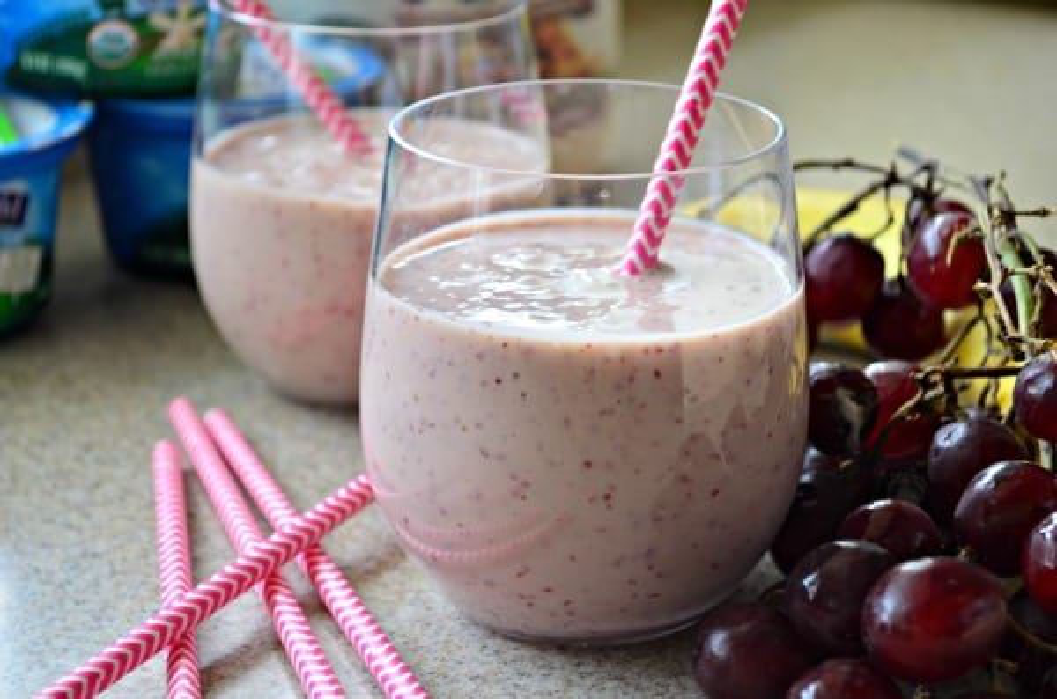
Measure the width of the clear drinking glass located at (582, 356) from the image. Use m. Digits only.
0.085
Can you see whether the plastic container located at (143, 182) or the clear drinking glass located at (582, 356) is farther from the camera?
plastic container
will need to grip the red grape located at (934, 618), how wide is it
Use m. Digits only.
0.022
